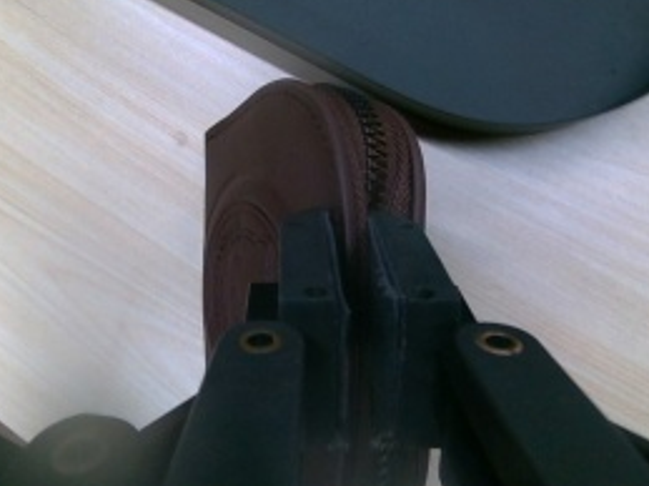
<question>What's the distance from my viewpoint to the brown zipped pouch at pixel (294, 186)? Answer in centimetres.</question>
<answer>14.6 cm.</answer>
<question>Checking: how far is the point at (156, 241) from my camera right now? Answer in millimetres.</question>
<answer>224 mm.</answer>
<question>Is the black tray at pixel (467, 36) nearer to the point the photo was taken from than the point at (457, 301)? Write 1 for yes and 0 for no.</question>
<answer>0</answer>
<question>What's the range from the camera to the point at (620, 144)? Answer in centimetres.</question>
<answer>19.7 cm.</answer>
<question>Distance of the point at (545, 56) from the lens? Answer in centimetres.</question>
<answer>19.7 cm.</answer>
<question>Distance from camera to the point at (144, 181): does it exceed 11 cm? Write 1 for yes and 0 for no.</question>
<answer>1</answer>
